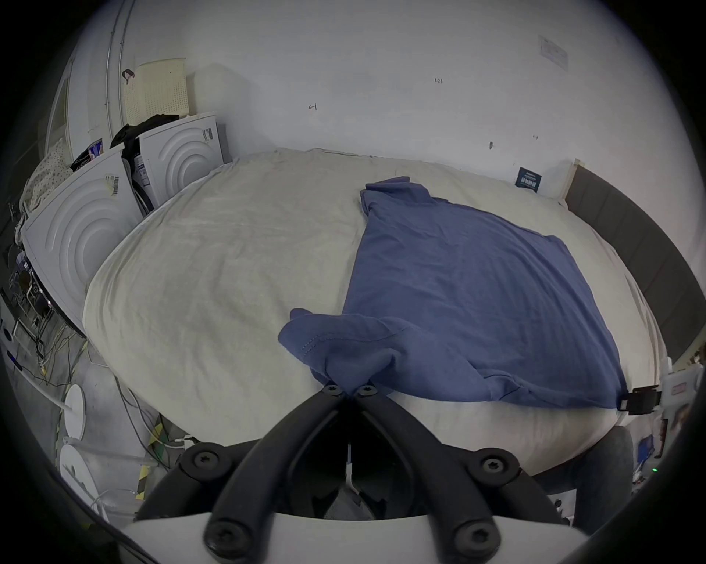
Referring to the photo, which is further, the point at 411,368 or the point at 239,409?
the point at 239,409

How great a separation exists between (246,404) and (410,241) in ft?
1.118

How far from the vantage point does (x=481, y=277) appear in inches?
12.19

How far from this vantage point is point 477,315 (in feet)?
0.846

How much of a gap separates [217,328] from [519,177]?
147.5 centimetres

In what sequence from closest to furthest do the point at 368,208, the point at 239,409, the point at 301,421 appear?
the point at 301,421 < the point at 239,409 < the point at 368,208

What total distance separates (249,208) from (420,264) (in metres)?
0.417

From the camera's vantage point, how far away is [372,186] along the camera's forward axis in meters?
0.489

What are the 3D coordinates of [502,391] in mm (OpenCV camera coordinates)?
(168, 123, 175)

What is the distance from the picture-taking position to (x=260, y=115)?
89.7 cm

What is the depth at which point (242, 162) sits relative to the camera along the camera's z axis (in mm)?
818

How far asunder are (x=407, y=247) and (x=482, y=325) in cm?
17.4

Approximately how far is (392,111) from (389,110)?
0.062 ft

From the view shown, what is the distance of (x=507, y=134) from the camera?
73.0 centimetres

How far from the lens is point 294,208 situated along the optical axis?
17.74 inches

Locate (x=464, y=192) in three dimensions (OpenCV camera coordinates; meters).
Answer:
(0.373, -0.307, 0.599)

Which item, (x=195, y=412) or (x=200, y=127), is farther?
(x=200, y=127)

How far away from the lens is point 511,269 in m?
0.330

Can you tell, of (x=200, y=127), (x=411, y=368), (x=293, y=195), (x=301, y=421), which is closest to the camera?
(x=301, y=421)

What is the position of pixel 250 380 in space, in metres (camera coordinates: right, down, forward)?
(-0.112, 0.106, 0.195)

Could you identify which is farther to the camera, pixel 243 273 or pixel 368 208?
pixel 368 208

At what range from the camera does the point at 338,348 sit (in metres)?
0.140

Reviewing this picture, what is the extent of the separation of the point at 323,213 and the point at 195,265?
0.281 metres
